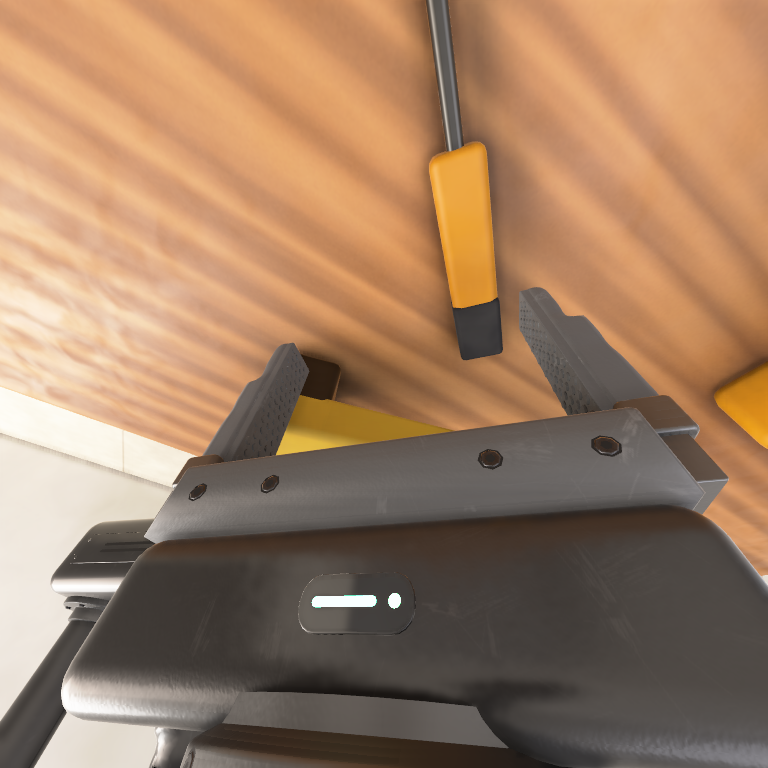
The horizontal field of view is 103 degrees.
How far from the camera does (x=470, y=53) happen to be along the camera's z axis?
4.97 inches

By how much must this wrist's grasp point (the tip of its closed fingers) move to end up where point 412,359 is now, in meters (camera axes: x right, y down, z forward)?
(0.012, 0.006, 0.075)

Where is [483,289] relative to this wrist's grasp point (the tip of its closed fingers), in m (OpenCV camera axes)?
(0.047, -0.029, 0.019)

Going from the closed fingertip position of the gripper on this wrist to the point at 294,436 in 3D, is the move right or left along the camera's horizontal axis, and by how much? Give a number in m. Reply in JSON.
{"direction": "left", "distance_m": 0.062}

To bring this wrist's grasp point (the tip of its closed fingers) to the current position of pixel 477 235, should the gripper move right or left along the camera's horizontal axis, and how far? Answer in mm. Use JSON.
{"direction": "right", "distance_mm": 39}

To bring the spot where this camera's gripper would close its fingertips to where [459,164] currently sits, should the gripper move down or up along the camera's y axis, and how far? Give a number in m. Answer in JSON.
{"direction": "up", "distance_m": 0.074}

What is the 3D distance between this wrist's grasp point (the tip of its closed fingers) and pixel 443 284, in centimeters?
6.0

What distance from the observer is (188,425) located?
30.0cm

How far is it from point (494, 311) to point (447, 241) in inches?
1.95

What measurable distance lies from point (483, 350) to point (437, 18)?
0.148 meters

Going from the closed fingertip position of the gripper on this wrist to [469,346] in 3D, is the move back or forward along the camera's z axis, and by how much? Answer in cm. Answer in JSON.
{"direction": "forward", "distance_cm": 4.2}

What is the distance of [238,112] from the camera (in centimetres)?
14.4

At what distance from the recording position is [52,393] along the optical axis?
28.5cm

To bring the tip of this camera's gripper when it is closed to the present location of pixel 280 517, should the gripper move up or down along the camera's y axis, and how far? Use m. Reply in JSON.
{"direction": "down", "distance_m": 0.053}

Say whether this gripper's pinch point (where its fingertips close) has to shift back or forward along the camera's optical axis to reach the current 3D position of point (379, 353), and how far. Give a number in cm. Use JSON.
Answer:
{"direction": "forward", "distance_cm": 7.4}

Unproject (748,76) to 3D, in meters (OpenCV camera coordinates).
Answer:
(0.150, -0.126, 0.124)

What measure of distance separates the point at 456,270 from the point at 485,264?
15 millimetres

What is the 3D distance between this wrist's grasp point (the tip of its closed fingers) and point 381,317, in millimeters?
60

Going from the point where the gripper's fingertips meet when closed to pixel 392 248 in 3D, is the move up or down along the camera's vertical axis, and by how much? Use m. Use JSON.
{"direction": "up", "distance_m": 0.055}

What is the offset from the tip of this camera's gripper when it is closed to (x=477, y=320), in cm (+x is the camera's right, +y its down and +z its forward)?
(4.7, -1.4, 3.0)
